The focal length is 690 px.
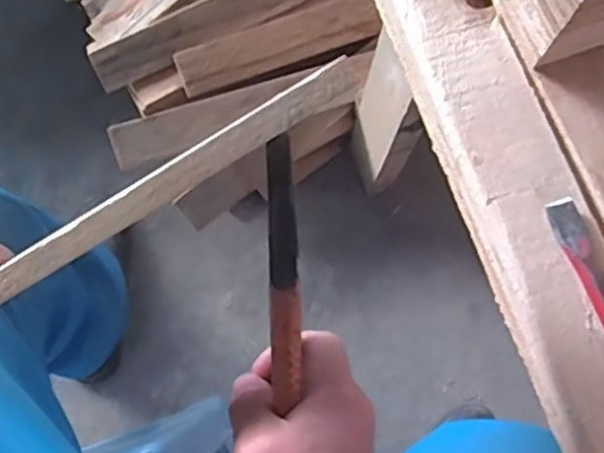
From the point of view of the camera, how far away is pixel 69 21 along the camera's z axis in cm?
113.0

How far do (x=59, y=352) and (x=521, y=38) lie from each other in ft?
1.952

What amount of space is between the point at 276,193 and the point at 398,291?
0.755 m

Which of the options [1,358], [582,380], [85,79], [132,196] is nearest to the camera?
[132,196]

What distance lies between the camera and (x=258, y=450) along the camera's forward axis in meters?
0.329

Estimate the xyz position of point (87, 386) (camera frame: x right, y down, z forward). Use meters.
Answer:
(-0.304, 0.227, 0.961)

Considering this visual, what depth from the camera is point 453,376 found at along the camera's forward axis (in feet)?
3.340

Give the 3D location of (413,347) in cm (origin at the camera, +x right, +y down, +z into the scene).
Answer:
(16.6, 18.1, 103.6)

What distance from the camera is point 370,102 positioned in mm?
940

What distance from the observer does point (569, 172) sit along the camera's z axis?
0.419 meters

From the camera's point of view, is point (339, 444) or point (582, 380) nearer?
point (339, 444)

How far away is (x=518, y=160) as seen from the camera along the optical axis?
1.381 feet

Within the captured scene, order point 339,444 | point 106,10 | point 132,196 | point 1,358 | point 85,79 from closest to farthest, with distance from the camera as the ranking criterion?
point 132,196
point 339,444
point 1,358
point 106,10
point 85,79

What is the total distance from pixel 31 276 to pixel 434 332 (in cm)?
81.3

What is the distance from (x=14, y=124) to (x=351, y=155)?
1.802 feet

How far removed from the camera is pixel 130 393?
98.1 centimetres

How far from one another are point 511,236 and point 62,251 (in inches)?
9.83

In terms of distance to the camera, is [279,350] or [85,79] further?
[85,79]

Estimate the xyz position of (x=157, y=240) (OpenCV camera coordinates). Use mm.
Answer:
(-222, 22, 1045)

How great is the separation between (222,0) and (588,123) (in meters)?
0.669

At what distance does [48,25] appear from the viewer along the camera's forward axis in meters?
1.137

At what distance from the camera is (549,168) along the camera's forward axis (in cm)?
42.0

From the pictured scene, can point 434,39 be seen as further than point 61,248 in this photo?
Yes
